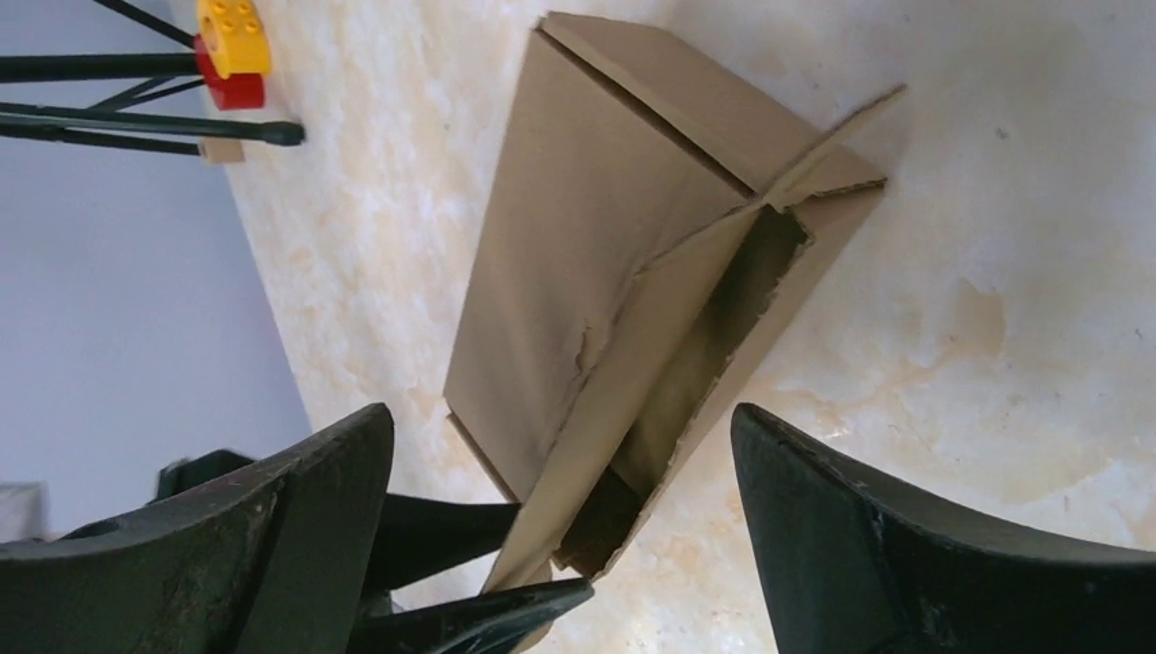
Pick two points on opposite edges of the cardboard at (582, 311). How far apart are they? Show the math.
Real size ≈ 11.4 cm
Opposite edges: (470, 284), (763, 355)
Size in the image = √((763 - 470)² + (355 - 284)²) = 301 px
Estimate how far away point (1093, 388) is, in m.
0.14
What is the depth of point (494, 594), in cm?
18.6
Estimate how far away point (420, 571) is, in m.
0.22
